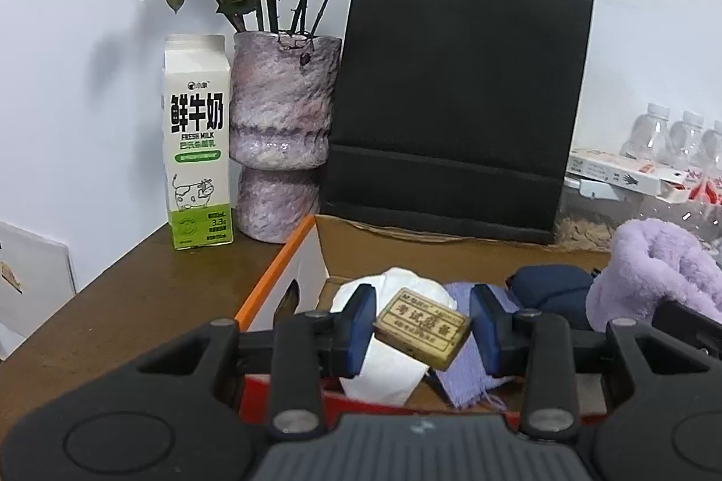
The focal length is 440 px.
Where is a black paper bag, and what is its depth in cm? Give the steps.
Position in the image: (460, 77)
Edges: (336, 86), (573, 122)
Size in the image = √((573 − 336)² + (122 − 86)²) = 240 px
True size ≈ 25.3 cm
Distance = focal length × true size / size in the image = 440 × 25.3 / 240 = 46.4 cm
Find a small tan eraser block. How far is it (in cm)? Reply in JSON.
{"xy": [418, 327], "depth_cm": 13.4}
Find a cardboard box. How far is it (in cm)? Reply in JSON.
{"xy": [645, 177], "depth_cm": 43.3}
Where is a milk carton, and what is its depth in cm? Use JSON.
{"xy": [195, 121], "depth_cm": 40.7}
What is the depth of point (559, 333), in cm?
9.0
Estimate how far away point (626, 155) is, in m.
0.555
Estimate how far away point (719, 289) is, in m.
0.150
